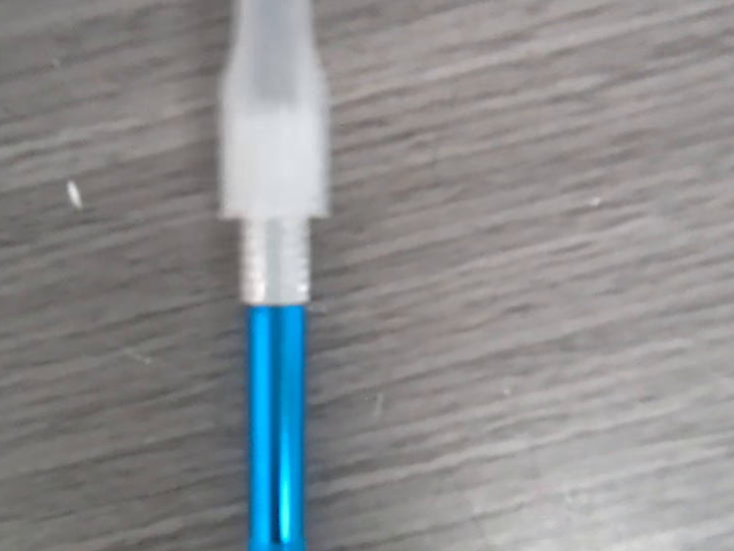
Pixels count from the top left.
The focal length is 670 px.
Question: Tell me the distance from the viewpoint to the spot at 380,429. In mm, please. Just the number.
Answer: 86

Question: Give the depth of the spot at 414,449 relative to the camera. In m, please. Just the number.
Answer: 0.086

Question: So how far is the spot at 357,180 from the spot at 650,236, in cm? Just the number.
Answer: 3.6

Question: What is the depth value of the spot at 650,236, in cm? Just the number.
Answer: 8.9

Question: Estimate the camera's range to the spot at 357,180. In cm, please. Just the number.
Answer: 8.4

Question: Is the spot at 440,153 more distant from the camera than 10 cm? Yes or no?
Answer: No

